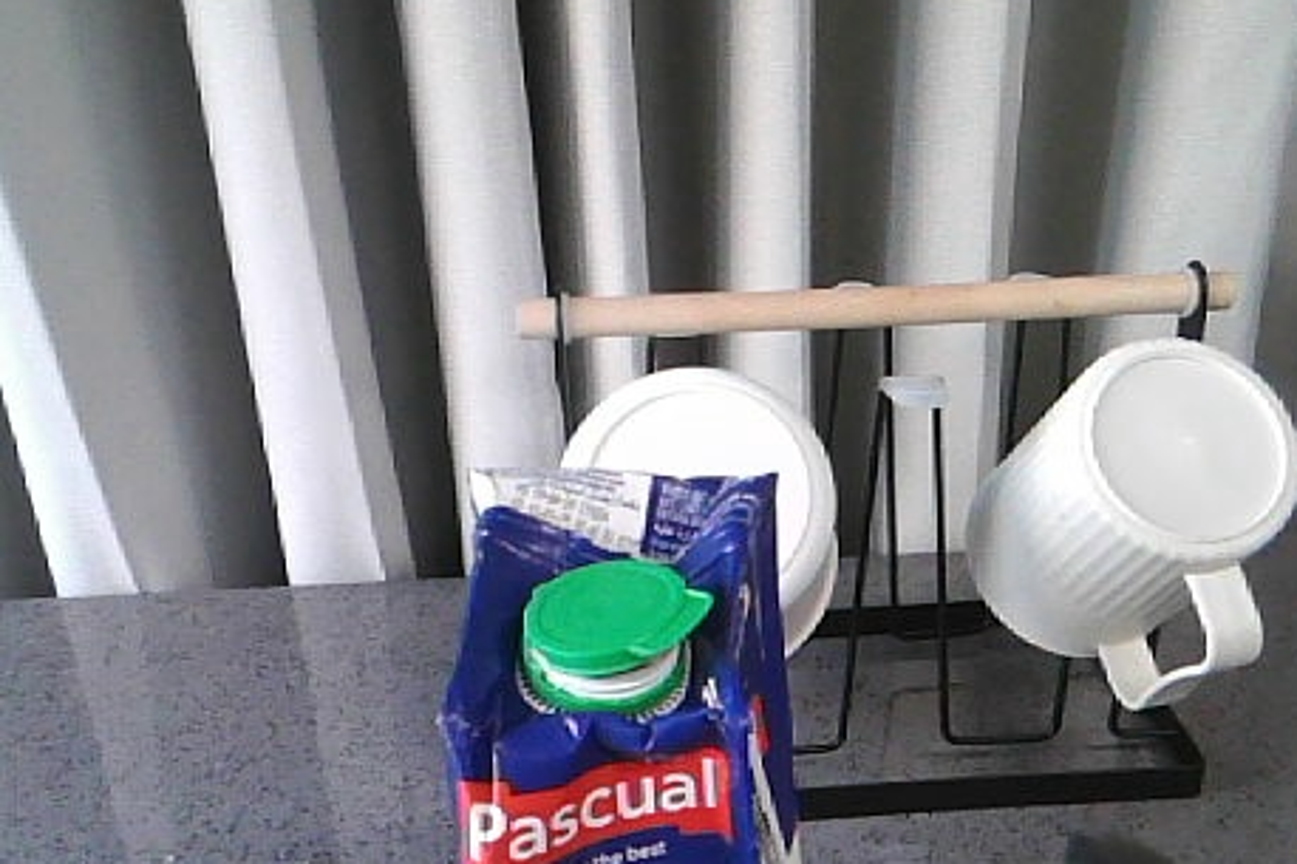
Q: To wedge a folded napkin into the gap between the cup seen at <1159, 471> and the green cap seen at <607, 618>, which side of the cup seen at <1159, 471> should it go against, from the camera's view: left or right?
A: left
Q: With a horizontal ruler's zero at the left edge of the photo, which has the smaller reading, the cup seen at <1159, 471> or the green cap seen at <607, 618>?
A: the green cap
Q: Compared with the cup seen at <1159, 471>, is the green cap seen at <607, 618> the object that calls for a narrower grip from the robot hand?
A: yes
